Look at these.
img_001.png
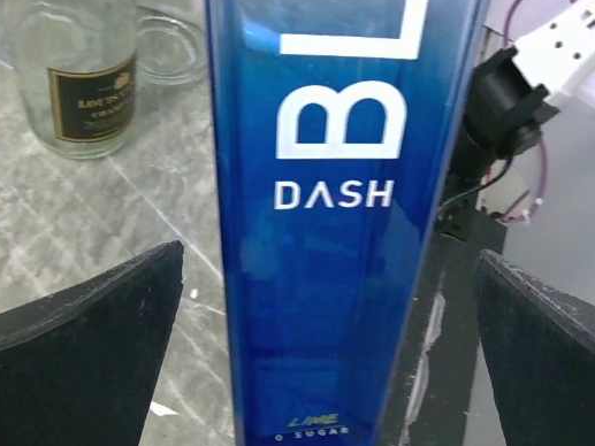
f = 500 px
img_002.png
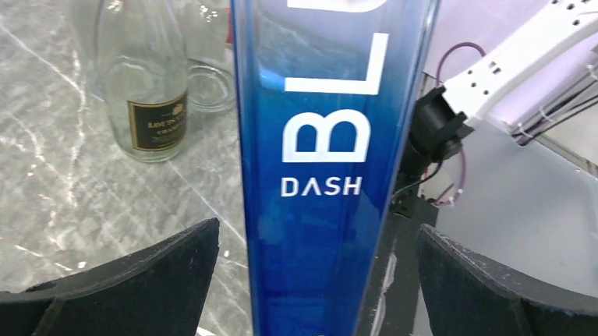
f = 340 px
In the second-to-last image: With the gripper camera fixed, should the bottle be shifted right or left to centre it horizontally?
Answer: Right.
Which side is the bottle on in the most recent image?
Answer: Left.
